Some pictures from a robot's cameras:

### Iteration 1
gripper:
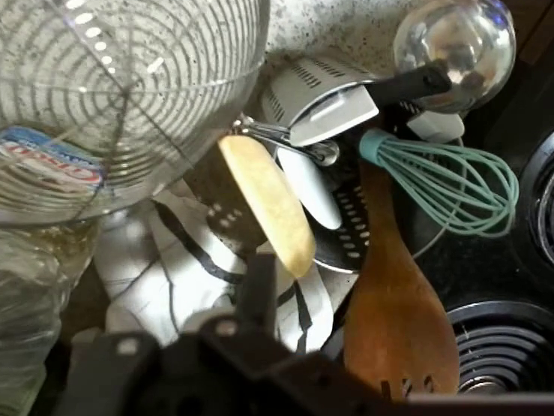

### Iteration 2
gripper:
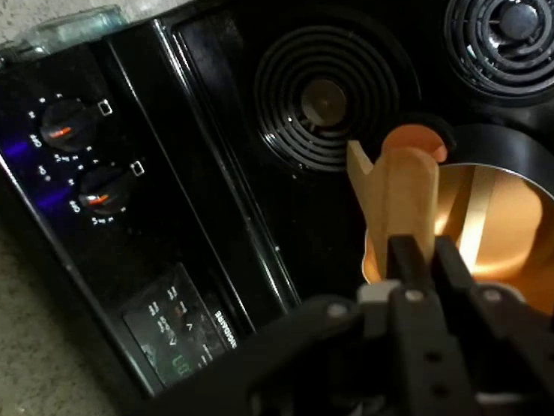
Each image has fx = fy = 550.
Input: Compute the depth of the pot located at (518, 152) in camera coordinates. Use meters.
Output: Seen from the camera, the pot located at (518, 152) lies at a depth of 0.547 meters.
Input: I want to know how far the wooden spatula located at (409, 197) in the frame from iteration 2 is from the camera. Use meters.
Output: The depth of the wooden spatula located at (409, 197) in the frame from iteration 2 is 0.164 meters.
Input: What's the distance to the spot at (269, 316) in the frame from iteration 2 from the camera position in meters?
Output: The distance from the camera to the spot at (269, 316) in the frame from iteration 2 is 0.833 meters.
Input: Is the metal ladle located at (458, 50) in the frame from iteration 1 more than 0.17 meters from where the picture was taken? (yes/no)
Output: Yes
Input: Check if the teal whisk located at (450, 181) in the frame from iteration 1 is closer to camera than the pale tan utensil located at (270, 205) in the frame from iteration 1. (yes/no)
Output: No
